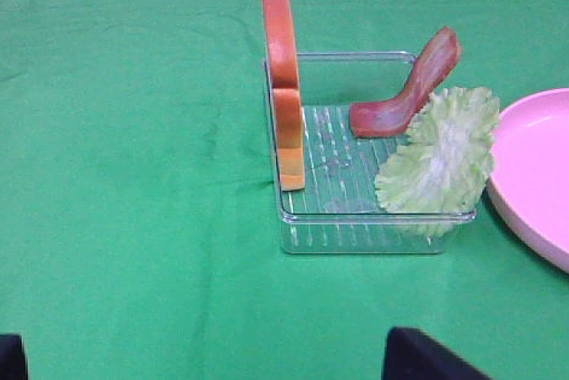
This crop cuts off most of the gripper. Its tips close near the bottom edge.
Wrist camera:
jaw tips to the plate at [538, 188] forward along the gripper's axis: 35 centimeters
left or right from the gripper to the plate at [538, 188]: right
